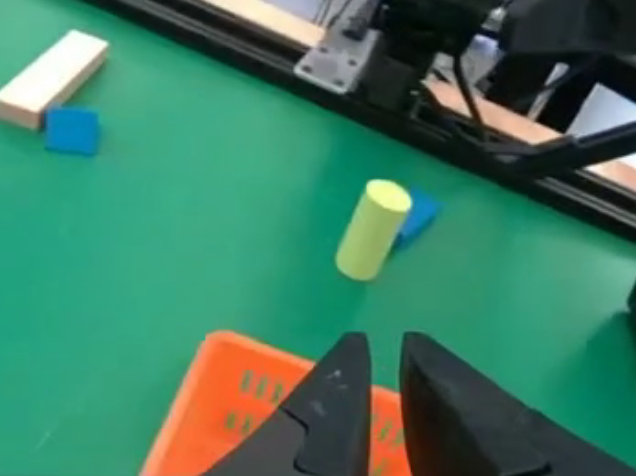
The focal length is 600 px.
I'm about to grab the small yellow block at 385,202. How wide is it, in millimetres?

roughly 28 millimetres

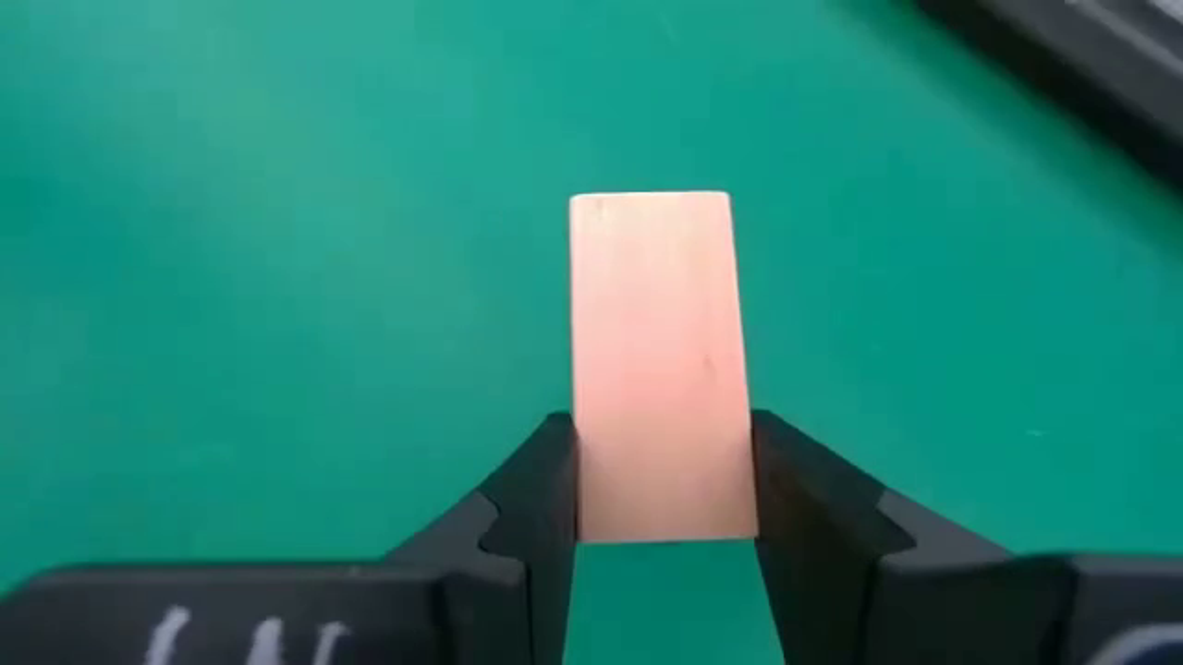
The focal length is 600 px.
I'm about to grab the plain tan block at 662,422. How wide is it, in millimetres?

roughly 28 millimetres

